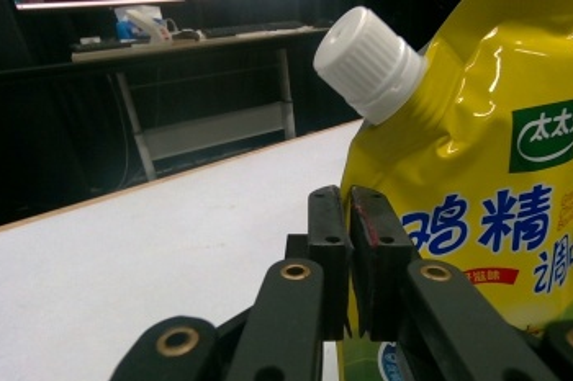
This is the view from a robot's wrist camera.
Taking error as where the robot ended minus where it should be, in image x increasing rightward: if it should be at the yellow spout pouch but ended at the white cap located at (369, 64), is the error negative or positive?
negative

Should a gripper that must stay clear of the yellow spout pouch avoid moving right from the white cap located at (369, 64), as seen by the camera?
yes

